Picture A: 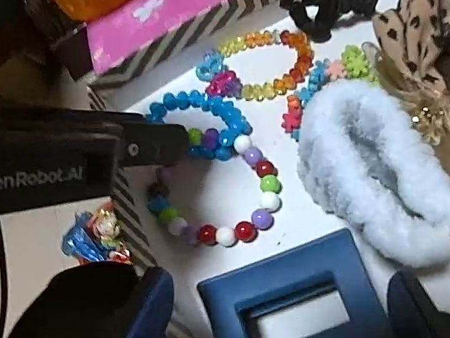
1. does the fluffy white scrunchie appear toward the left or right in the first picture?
right
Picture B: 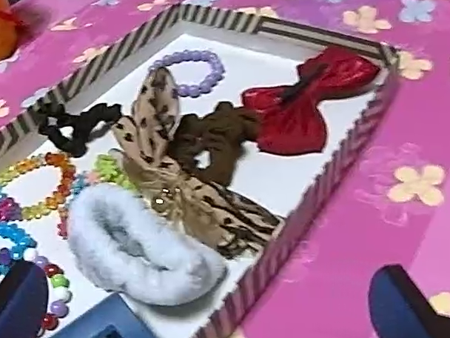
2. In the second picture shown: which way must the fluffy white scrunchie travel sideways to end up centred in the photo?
right
